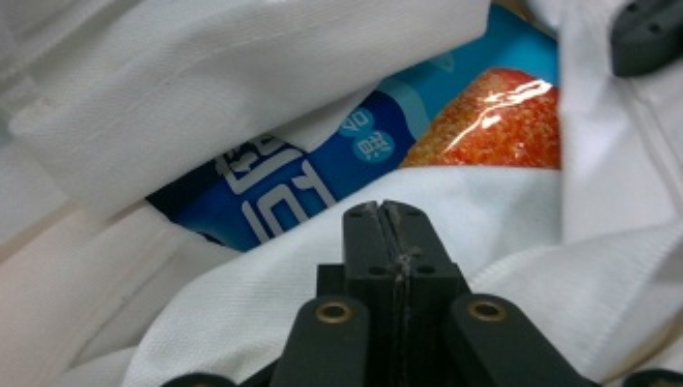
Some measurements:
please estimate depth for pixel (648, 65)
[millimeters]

That's 149 mm.

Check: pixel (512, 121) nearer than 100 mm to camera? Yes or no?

no

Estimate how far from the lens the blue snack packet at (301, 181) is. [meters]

Around 0.19 m.

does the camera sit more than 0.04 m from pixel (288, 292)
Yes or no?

yes

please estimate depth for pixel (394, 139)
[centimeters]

The depth is 19 cm.

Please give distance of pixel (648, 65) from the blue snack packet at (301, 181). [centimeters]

Estimated: 13 cm.

